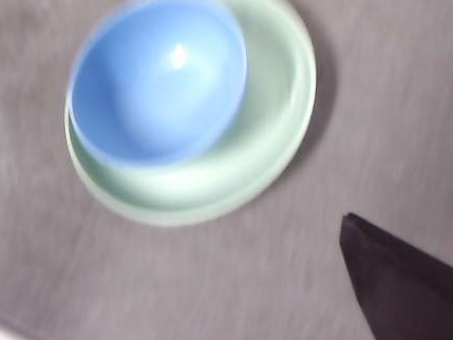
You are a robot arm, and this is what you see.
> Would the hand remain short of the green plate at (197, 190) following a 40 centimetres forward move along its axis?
No
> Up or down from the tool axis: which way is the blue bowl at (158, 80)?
Down
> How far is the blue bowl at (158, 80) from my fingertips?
About 28.0 centimetres
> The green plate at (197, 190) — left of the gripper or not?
No
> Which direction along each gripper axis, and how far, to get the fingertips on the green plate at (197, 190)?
2.3 centimetres right, 10.5 centimetres down, 20.1 centimetres forward
